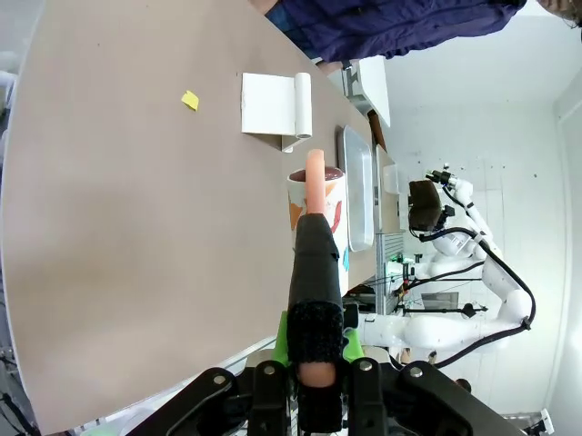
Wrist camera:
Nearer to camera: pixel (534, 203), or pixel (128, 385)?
pixel (128, 385)
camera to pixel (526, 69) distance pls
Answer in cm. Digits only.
240.6
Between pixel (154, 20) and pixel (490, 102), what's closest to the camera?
pixel (154, 20)
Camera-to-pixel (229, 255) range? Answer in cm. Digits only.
46.2
